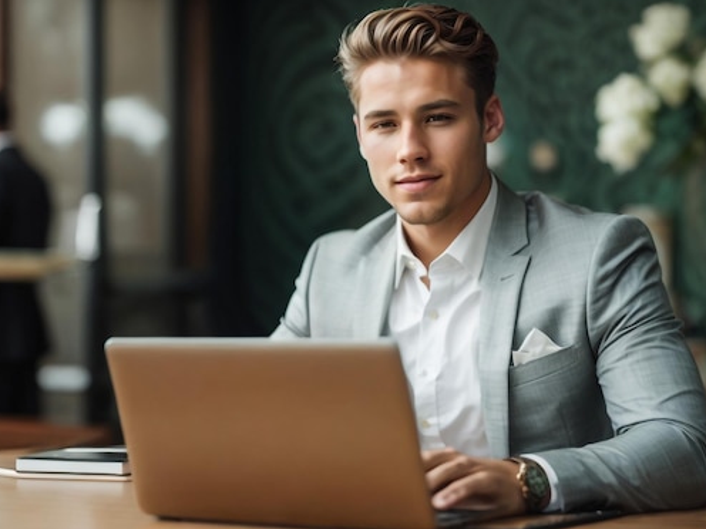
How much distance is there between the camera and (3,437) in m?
3.26

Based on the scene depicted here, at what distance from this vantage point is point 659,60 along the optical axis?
485 centimetres

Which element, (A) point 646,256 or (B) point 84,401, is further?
(B) point 84,401

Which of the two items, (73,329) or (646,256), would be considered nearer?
(646,256)

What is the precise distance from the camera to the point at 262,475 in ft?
5.09

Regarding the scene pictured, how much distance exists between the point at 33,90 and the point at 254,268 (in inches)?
64.2

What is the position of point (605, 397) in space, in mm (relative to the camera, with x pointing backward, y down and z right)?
(-2025, 202, 383)

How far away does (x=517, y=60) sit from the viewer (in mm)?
6225

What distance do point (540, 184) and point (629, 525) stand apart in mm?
4621

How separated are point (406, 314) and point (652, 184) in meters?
3.80

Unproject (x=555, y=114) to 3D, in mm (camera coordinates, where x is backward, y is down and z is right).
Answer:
(-6145, -691, 933)

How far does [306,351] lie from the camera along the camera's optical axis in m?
1.48

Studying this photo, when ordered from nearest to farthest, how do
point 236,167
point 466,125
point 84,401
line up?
point 466,125, point 84,401, point 236,167

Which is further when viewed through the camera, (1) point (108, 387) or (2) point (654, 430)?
(1) point (108, 387)

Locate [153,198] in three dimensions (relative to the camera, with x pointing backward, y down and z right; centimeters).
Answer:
(-651, -32, -98)

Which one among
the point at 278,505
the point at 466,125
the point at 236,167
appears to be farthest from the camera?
the point at 236,167

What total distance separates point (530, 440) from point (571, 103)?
421cm

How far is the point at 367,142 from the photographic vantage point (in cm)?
218

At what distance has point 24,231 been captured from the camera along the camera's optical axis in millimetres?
5031

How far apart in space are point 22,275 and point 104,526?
3564mm

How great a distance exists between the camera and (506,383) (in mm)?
2065

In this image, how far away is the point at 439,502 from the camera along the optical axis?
5.24 ft

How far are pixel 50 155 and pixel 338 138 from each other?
1.52 metres
